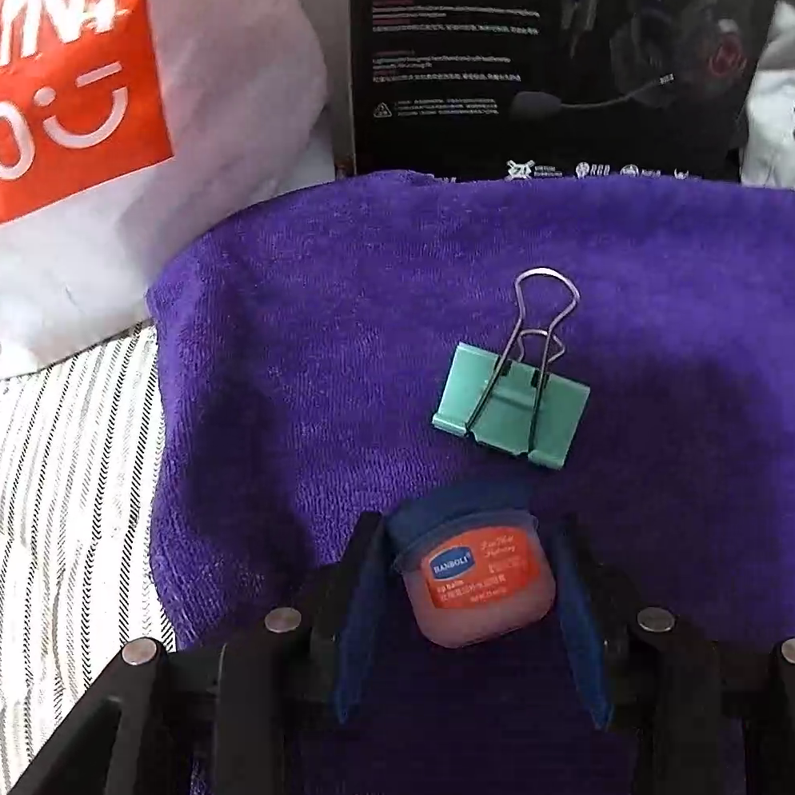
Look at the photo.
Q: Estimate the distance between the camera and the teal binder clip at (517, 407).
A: 14.1 cm.
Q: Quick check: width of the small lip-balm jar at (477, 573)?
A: 3.2 cm.
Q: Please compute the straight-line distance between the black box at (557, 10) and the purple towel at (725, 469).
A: 19.5 cm.
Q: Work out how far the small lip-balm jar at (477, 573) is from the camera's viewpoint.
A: 10.2 cm.
